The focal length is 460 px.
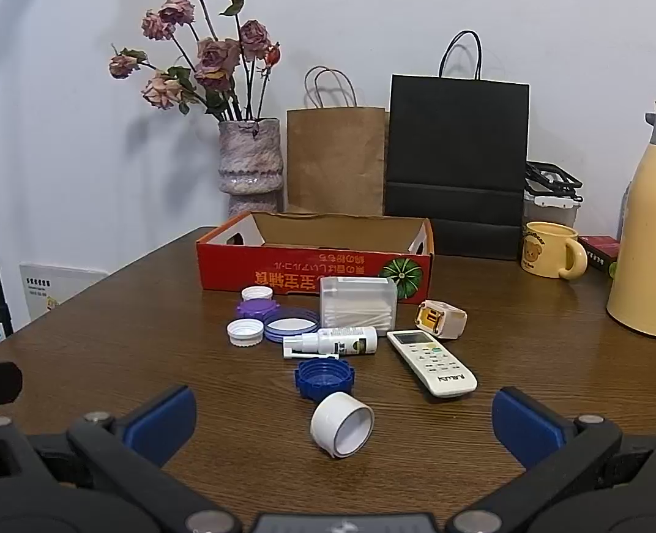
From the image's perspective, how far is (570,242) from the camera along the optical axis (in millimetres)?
681

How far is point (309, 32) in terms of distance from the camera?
87.4 centimetres

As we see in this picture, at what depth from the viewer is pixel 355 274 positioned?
0.606m

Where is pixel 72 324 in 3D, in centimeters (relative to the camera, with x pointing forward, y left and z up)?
(53.9, 34.4, -7.4)

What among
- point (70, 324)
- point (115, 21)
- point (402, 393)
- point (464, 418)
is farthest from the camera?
point (115, 21)

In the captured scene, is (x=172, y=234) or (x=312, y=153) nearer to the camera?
(x=312, y=153)

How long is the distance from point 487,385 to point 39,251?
4.510 feet

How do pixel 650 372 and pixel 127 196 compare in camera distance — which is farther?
pixel 127 196

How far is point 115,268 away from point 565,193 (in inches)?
44.59

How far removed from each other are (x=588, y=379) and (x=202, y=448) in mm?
385

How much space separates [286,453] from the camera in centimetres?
33.3

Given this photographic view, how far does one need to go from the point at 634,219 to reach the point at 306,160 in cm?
62.6

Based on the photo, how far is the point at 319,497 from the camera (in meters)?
0.288

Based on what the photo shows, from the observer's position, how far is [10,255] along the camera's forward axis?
50.89 inches

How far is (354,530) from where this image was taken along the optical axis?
0.175 ft

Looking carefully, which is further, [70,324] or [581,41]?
[581,41]

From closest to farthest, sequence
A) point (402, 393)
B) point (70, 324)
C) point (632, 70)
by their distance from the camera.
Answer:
1. point (402, 393)
2. point (70, 324)
3. point (632, 70)

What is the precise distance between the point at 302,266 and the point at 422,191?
1.042 feet

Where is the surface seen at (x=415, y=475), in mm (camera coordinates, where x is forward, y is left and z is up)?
(307, -64, -154)

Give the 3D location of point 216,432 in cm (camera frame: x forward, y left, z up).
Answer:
(35.4, 9.4, -13.7)

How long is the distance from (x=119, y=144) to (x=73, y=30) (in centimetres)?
38.4

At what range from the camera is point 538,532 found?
49 mm

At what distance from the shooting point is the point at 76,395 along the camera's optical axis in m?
0.392
